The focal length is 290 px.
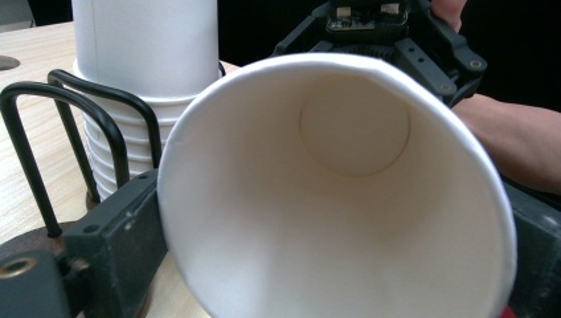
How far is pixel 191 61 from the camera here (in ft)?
0.536

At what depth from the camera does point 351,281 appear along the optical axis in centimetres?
8.5

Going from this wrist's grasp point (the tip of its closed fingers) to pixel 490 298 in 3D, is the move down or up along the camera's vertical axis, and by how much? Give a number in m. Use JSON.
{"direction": "down", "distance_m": 0.020}

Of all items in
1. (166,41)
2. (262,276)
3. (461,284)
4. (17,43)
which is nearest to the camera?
(461,284)

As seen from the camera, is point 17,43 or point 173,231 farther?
point 17,43

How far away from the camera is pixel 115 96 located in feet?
0.493

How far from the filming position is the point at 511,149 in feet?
0.870

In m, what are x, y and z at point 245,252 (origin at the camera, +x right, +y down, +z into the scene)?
(-0.010, 0.028, 0.085)

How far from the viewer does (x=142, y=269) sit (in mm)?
64

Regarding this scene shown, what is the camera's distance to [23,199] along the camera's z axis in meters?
0.231

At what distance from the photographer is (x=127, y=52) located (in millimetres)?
147

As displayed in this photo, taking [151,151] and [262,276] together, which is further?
[151,151]

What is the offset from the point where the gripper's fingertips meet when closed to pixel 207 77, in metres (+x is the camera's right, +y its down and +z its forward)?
(-0.056, -0.059, 0.066)

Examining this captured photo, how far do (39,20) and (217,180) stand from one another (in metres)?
1.558

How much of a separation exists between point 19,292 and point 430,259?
0.278 feet

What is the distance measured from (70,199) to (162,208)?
9.01 inches

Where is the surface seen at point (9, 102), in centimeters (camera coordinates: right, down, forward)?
(-13.5, -2.8, 14.2)

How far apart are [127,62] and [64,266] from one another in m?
0.126

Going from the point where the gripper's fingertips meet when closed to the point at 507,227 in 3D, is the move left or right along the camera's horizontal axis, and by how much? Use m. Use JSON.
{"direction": "right", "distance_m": 0.032}

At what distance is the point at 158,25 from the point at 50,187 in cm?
19.3

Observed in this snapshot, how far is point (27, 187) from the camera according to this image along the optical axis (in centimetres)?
24.0

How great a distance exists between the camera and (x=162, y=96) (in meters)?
0.162

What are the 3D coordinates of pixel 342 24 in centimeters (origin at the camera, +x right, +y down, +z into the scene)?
(3.9, -8.5, 18.1)

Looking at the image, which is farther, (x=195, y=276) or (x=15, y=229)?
(x=15, y=229)

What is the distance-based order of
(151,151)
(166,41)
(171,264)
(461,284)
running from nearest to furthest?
(461,284)
(166,41)
(151,151)
(171,264)

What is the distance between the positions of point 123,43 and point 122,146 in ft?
0.175

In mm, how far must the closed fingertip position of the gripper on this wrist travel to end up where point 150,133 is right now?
102
